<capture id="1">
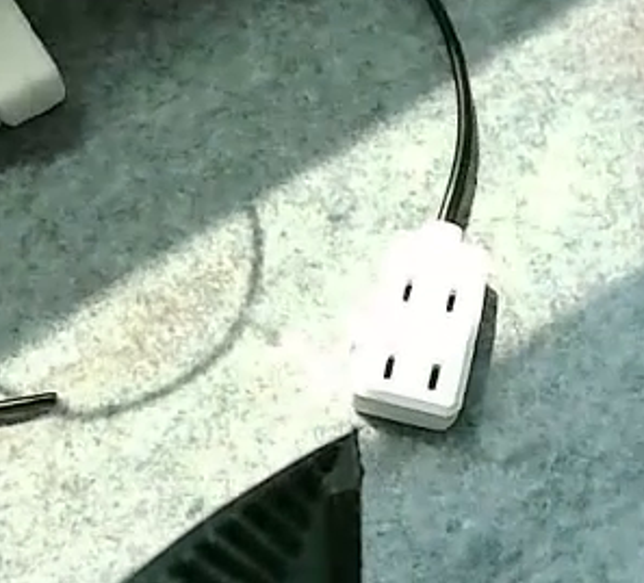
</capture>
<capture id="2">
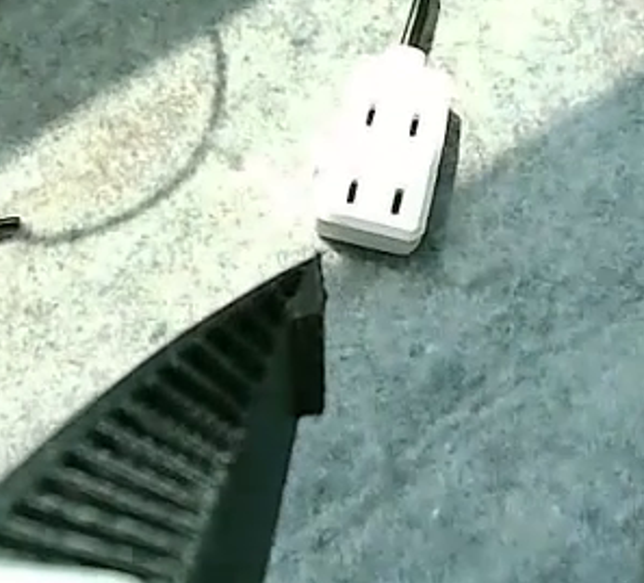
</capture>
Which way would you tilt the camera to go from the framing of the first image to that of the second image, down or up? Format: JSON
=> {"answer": "down"}
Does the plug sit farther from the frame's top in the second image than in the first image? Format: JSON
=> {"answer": "no"}
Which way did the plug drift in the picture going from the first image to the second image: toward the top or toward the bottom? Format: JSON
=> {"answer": "toward the top"}
